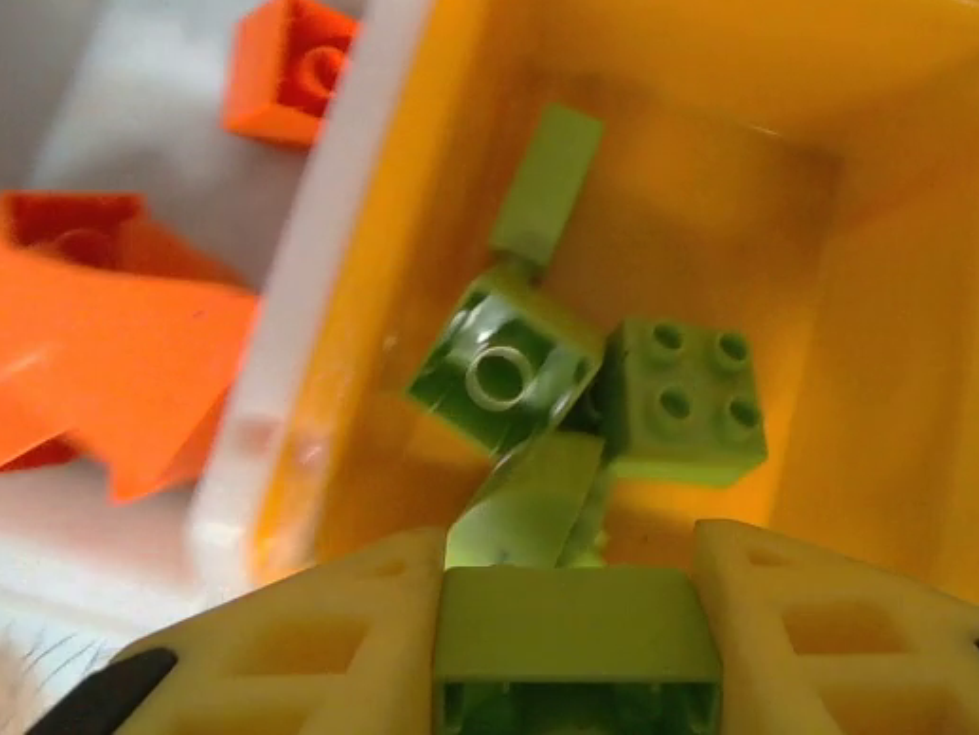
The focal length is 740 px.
width of the small light green plastic brick at (553, 167) in scene (m)	0.015
the small light green plastic brick at (553, 167) major axis length (m)	0.038
